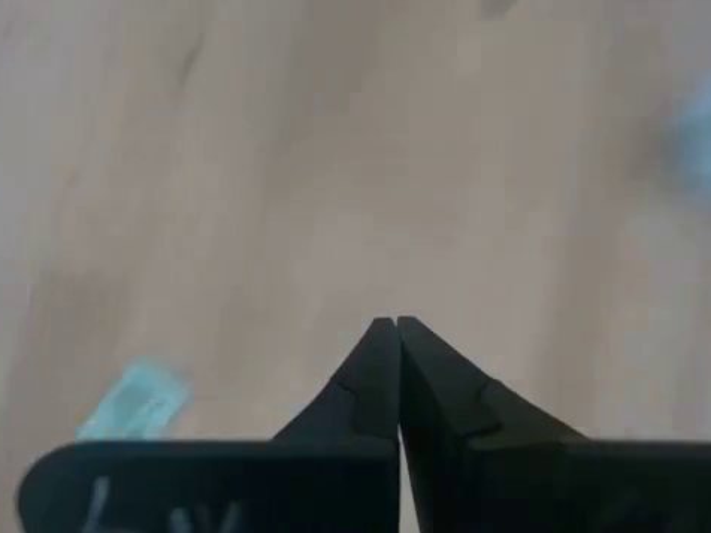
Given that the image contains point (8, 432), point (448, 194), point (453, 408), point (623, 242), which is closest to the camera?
point (453, 408)

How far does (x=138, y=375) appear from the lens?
23.6 cm

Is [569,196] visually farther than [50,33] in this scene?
Yes

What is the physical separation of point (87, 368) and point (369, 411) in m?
0.215

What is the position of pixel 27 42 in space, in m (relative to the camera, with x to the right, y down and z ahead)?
(-0.161, -0.110, 0.230)

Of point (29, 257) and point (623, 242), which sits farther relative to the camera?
point (623, 242)

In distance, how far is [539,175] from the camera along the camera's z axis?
29.5 cm

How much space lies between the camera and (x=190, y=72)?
248 mm

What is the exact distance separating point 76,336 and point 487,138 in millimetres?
247

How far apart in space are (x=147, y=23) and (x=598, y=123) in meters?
0.268

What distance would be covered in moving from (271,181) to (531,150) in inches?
6.17

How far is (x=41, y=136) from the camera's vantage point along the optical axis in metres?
0.229

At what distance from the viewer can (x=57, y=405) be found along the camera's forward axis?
0.227 metres

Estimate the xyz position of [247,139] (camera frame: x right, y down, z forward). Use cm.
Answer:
(-5.7, -6.7, 25.3)

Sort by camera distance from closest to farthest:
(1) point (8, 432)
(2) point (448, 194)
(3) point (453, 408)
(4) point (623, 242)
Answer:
1. (3) point (453, 408)
2. (1) point (8, 432)
3. (2) point (448, 194)
4. (4) point (623, 242)

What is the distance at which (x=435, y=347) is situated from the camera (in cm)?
9.1

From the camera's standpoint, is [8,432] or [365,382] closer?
[365,382]

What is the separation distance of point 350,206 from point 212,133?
0.082 metres

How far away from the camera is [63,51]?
23.3 centimetres

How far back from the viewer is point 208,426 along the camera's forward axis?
0.244m

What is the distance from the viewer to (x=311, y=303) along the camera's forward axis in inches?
10.19

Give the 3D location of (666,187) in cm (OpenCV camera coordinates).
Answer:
(20.0, -5.1, 31.8)

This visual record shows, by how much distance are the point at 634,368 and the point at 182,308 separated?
272mm
